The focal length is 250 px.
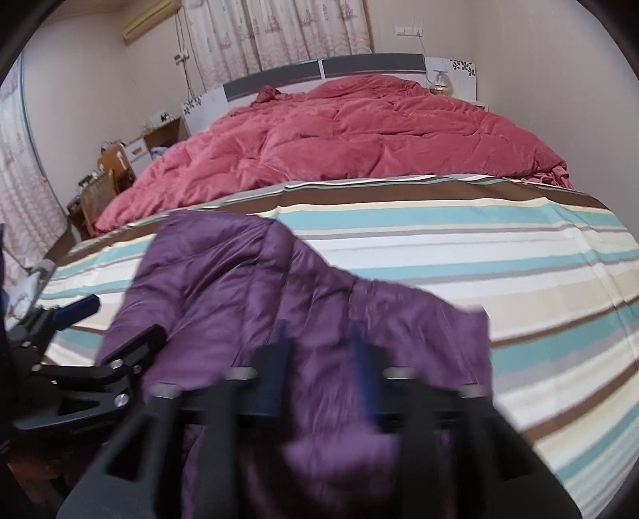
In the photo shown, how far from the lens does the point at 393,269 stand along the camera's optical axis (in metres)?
0.232

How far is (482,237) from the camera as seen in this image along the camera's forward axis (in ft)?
0.781

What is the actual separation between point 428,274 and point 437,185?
0.604ft

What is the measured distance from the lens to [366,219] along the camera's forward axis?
11.51 inches

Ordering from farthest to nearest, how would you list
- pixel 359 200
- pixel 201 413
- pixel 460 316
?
pixel 359 200 → pixel 460 316 → pixel 201 413

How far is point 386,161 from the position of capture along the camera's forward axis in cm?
50.2

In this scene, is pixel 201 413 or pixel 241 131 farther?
pixel 241 131

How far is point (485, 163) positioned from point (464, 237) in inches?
15.10

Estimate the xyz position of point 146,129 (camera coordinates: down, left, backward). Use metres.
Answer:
(-1.574, 1.965, -1.968)

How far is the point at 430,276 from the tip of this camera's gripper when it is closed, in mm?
140

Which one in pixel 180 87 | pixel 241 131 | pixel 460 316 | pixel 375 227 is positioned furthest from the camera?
pixel 180 87

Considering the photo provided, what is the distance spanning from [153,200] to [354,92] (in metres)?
1.533

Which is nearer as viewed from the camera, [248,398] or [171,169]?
[248,398]

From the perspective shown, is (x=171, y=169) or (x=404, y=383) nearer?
(x=404, y=383)

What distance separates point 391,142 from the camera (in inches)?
21.87

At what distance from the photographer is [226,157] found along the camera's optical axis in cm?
65.9

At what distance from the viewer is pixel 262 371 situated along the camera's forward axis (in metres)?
0.080

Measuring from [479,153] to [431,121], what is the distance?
242 millimetres

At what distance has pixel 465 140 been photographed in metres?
0.534

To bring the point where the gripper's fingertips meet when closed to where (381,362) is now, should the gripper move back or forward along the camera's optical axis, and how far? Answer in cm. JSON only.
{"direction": "back", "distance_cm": 4.4}

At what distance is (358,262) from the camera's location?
0.247 meters

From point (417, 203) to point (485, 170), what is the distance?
0.328 m

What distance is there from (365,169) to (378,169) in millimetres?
31

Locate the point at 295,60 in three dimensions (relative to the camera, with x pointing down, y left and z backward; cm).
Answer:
(-181.3, 20.3, -157.3)

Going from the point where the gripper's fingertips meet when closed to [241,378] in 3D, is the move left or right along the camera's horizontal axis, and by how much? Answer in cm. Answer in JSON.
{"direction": "left", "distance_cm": 2.7}

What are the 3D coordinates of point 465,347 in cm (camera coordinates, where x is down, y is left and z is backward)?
(5.2, -9.5, -13.3)

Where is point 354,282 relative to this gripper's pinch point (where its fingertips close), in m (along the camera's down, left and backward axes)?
(-0.025, -0.028, -0.067)
